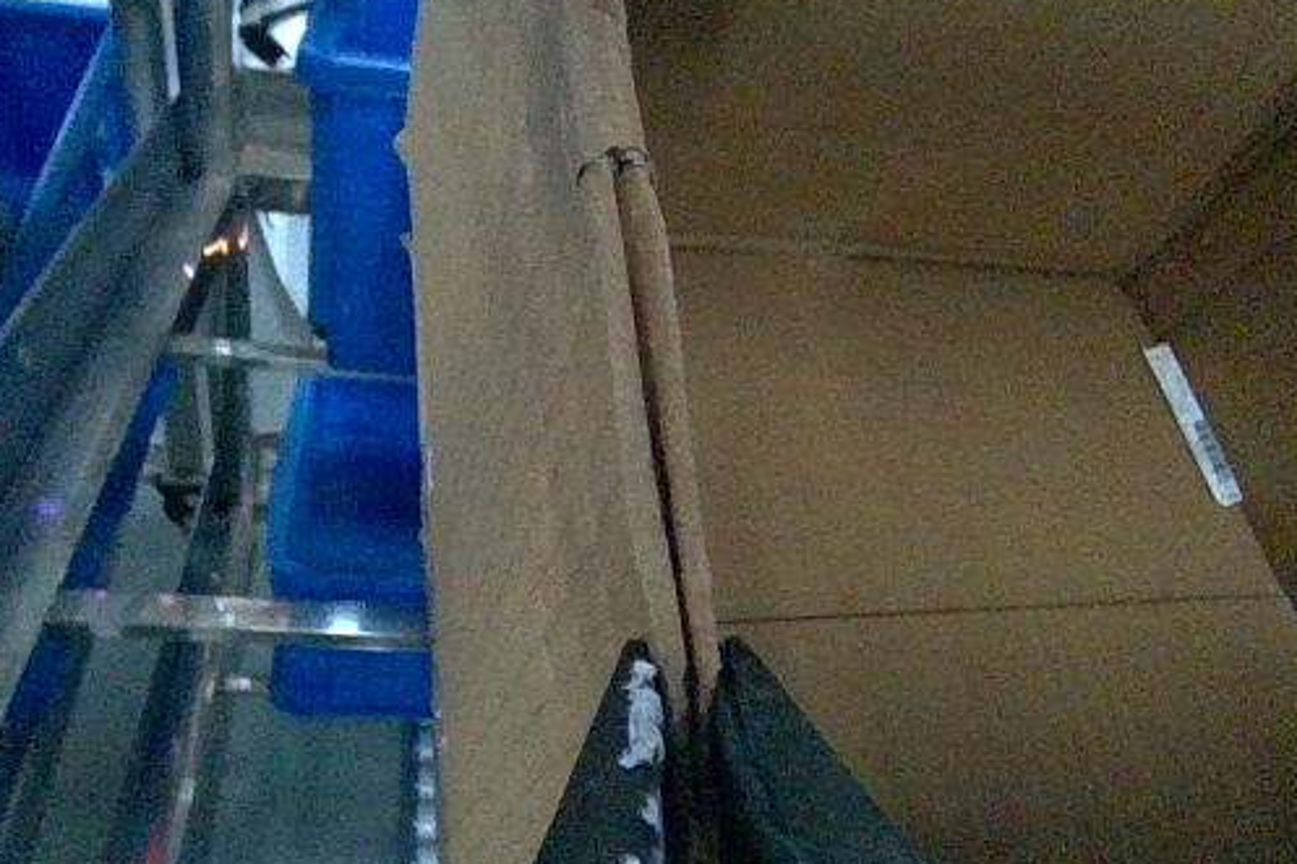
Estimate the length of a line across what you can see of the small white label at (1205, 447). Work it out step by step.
Real span ~ 6.9 cm
Opposite edges: (1154, 344), (1234, 506)
Span in the image = sqrt((1234 - 1154)**2 + (506 - 344)**2) = 181 px
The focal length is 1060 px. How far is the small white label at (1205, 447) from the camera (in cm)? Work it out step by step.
Distance = focal length * real span / span in the image = 1060 * 6.9 / 181 = 40.4 cm
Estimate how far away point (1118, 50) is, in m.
0.324
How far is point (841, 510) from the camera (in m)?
0.343
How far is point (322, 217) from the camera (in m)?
0.554
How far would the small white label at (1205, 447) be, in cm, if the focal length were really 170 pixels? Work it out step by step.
Distance = focal length * real span / span in the image = 170 * 6.9 / 181 = 6.5 cm
